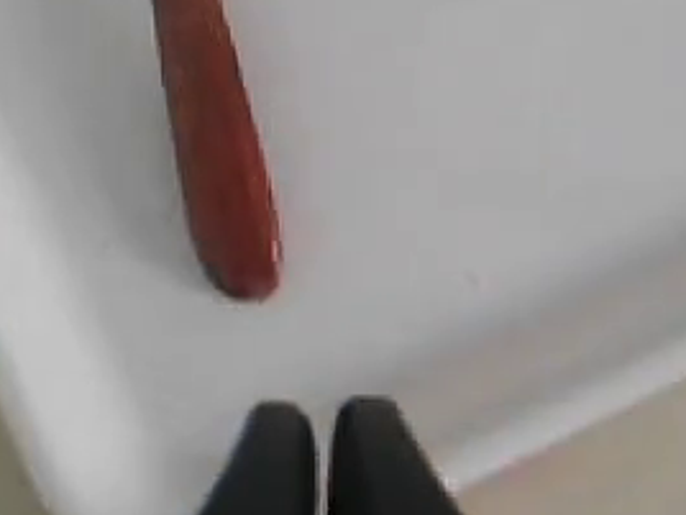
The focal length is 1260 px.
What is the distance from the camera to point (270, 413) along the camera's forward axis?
0.114m

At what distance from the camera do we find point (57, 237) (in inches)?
8.72

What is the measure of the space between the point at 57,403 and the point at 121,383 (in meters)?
0.011

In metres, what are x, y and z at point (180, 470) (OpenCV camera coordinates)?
(-0.027, 0.036, 0.216)

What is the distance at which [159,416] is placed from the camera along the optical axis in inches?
8.59

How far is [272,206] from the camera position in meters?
0.218

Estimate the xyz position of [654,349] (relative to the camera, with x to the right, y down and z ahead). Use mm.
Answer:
(51, 15, 210)

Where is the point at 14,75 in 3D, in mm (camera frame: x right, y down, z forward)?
(-59, -33, 225)

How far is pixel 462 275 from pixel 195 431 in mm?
53

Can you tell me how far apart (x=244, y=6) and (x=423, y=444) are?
8.3 centimetres

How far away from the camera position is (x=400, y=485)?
3.92 inches

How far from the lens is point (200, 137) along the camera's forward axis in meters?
0.214

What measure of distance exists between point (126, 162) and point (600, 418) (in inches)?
3.65

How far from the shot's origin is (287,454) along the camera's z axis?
105 millimetres

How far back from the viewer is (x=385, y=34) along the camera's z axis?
22.2 cm

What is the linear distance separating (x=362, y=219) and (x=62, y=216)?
2.08 inches

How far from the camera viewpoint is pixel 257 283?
21.7 cm
